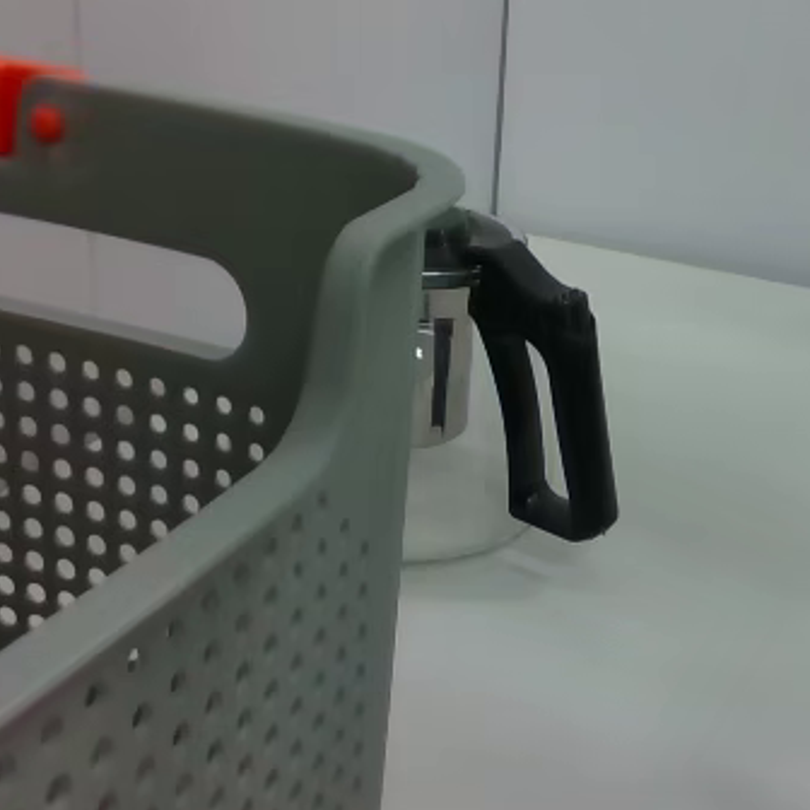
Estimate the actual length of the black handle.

11.0 cm

